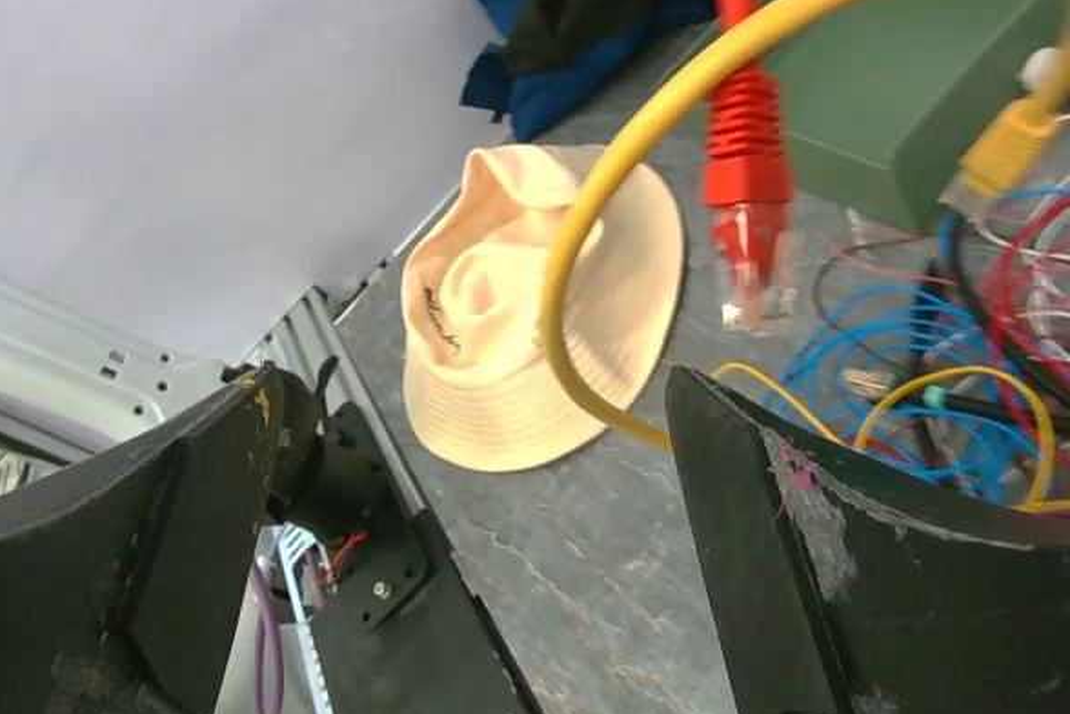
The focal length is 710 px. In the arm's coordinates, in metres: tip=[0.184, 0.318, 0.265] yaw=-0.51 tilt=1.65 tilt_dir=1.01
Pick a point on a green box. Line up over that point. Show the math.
Green box: at (894, 81)
Going straight down, the gripper lands at: (838, 686)
Gap right in the image ≈ 0.153 m
Gap up in the image ≈ 0.316 m
Image right, in the arm's axes = (cos(yaw), sin(yaw)) = (cos(-0.51), sin(-0.51)) = (0.873, -0.488)
Image up, in the arm's axes = (-sin(yaw), cos(yaw)) = (0.488, 0.873)
Move = gap right * image right + gap up * image up = 0.153 * (0.873, -0.488) + 0.316 * (0.488, 0.873) = (0.288, 0.201) m
Goal = tip + move = (0.184, 0.318) + (0.288, 0.201) = (0.472, 0.519) m
Length of the move = sqrt(0.288^2 + 0.201^2) = 0.351 m
Lined up before moving (within 0.02 m)? 0.351 >= 0.02, so no
